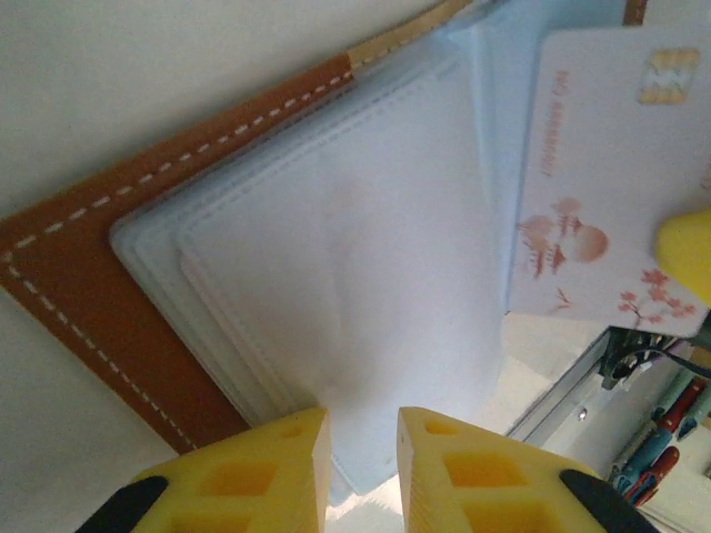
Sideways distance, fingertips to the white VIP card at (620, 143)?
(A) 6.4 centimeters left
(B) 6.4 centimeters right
B
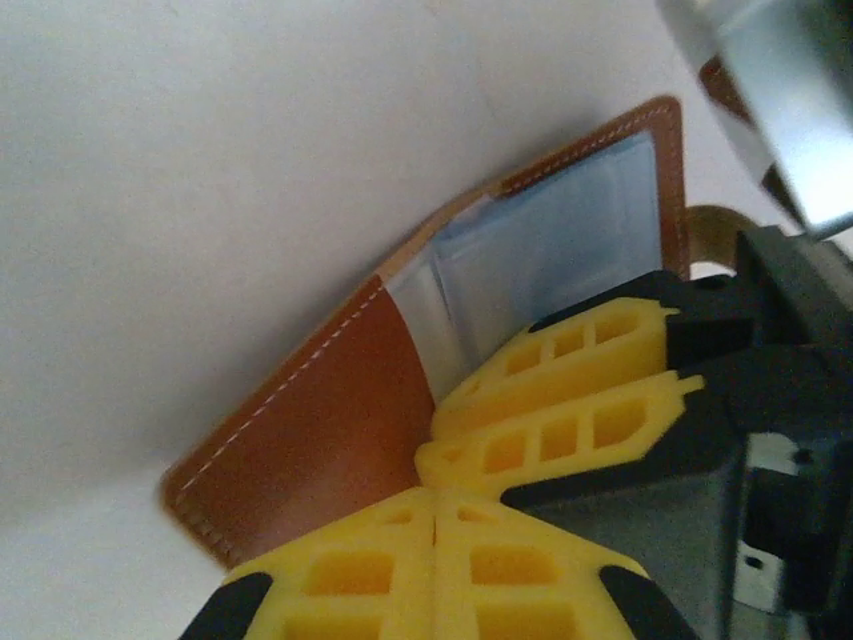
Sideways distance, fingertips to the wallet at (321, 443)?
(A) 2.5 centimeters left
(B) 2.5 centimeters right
A
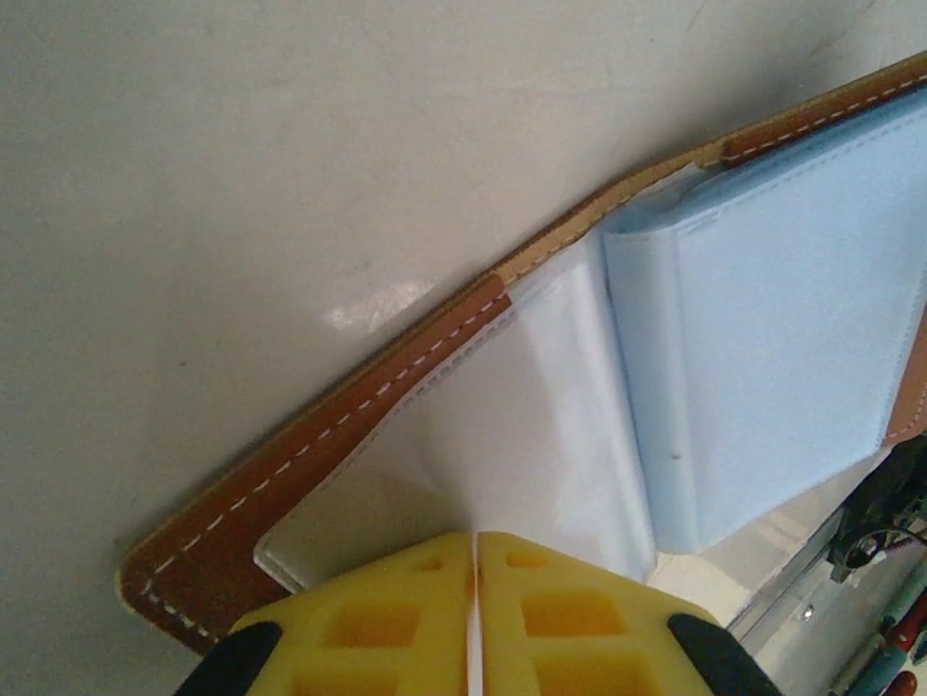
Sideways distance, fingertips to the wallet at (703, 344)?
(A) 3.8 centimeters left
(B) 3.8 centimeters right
B
